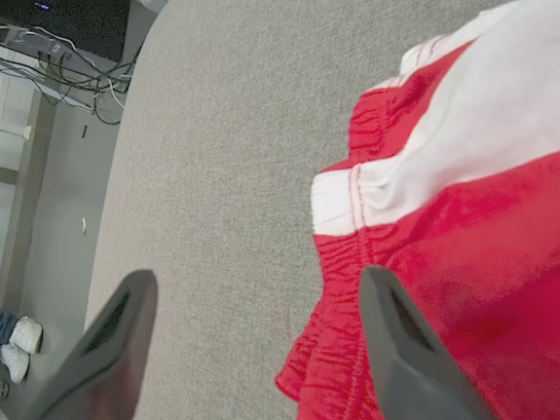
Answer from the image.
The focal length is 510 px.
**Question:** The spot at pixel column 371, row 111 — depth?
**Answer:** ~15.7 centimeters.

**Question:** Quick one: the spot at pixel column 307, row 74 nearer the lens than the spot at pixel column 13, row 221? (yes/no)
**Answer:** Yes.

**Question:** How far from the spot at pixel column 346, row 11 is the spot at pixel column 307, row 74?
**Answer:** ~3.2 centimeters.

**Question:** Guess how far the spot at pixel column 36, row 67 is from the lens.
**Answer:** ~154.7 centimeters.

